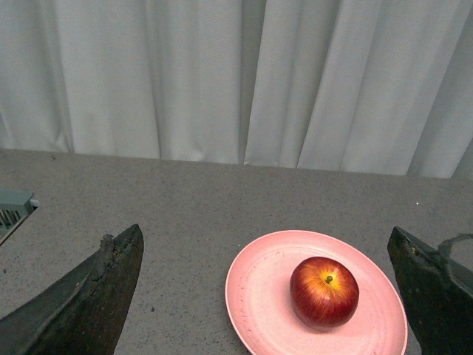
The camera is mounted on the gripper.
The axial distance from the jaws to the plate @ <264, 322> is 15.0cm.
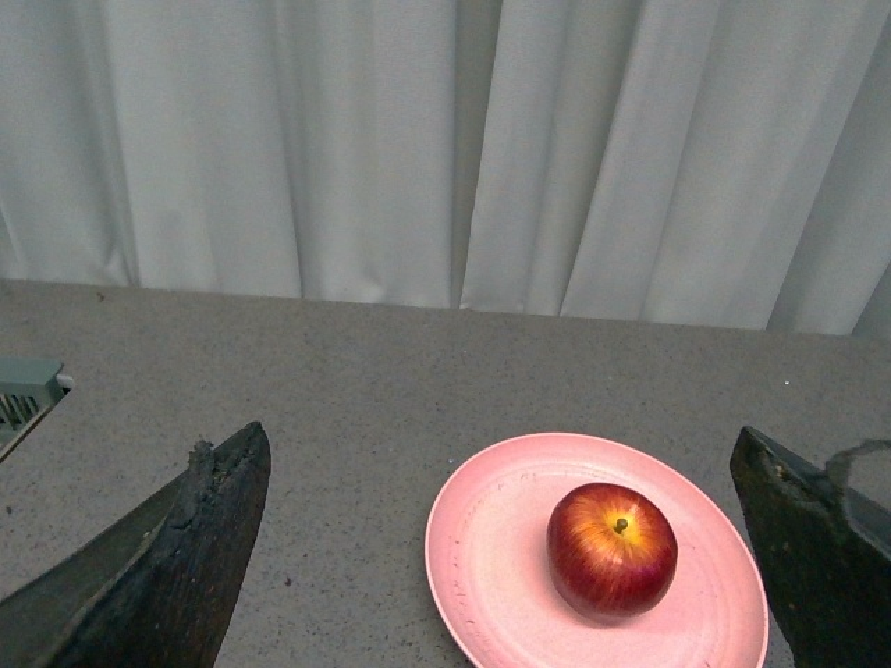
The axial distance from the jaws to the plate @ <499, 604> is 15.1cm.
